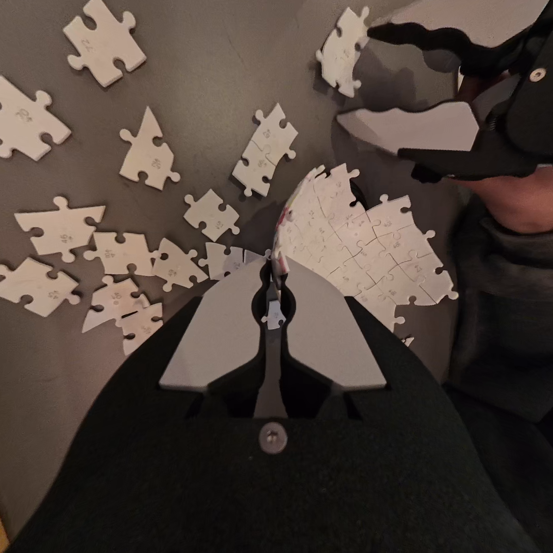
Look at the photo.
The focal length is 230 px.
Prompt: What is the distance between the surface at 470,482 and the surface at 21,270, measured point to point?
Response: roughly 20.3 cm

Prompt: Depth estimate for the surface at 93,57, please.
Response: roughly 11.9 cm

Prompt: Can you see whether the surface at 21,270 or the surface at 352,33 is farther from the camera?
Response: the surface at 352,33

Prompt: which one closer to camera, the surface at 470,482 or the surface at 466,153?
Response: the surface at 470,482

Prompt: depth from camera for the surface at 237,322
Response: roughly 8.3 cm

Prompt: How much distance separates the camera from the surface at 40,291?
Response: roughly 13.5 cm

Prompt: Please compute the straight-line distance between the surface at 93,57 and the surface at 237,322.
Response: roughly 15.6 cm

